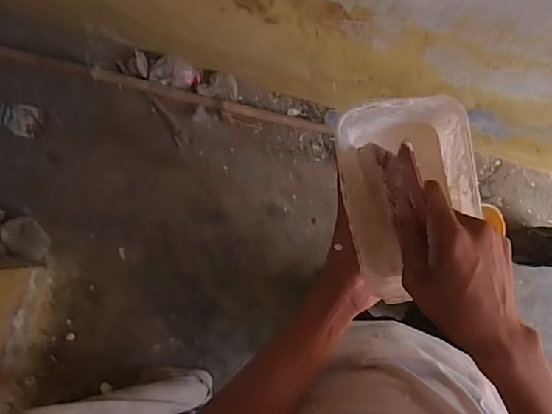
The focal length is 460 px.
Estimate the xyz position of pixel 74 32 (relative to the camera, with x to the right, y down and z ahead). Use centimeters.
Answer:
(-56.3, -50.7, 153.9)

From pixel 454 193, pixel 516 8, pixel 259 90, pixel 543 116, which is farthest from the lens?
pixel 259 90

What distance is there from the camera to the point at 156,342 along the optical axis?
1533 millimetres

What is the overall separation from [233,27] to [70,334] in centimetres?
104.2

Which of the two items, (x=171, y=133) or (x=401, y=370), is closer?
(x=401, y=370)

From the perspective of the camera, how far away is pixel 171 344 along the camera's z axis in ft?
5.022

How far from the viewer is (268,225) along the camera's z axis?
1.482 metres

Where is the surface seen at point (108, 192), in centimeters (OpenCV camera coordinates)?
(-48.5, -3.6, 154.1)

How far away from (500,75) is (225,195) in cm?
93.9

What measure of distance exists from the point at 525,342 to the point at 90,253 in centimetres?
143.2

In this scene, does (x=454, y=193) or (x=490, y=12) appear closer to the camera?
(x=454, y=193)

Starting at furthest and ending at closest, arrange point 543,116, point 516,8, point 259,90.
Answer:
point 259,90 → point 543,116 → point 516,8

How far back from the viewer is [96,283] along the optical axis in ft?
5.054

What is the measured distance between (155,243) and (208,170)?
0.284 metres

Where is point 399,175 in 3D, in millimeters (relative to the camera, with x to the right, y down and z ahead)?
(101, -25, 358)

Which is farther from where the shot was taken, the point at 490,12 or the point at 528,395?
the point at 490,12

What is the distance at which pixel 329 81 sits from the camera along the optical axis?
3.843 feet

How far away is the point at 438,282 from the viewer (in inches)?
12.44

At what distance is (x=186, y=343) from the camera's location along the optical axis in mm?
1528

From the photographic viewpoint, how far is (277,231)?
1482mm

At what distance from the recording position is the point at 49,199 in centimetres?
157.4

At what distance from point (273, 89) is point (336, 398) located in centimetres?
120.5

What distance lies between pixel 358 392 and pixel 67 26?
1.468m
